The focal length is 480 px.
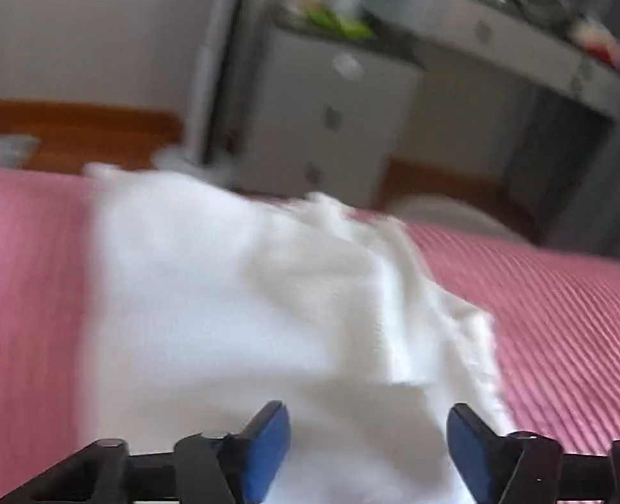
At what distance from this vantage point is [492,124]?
1.723m

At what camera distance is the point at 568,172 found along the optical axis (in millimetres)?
1583

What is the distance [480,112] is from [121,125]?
132.3 cm

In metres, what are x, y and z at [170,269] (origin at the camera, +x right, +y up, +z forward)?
(-0.082, -0.009, 0.271)

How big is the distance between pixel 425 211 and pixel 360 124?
0.488 m

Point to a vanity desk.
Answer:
(506, 34)

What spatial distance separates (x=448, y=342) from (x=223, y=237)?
0.154 m

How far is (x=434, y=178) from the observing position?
1.825m

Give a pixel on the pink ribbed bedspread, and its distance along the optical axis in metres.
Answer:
[608, 323], 0.383 metres

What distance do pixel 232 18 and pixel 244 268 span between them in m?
1.142

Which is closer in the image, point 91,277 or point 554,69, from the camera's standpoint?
point 91,277

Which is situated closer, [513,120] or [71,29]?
[71,29]

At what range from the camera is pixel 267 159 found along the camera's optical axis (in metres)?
1.290

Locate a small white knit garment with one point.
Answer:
[262,317]

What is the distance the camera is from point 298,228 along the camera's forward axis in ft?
1.053

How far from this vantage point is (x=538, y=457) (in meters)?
0.081

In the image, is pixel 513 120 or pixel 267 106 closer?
pixel 267 106

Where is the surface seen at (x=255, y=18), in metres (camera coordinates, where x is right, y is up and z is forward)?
(-0.183, 0.717, 1.340)

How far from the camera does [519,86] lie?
1.628 m

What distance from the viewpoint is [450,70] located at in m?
1.579
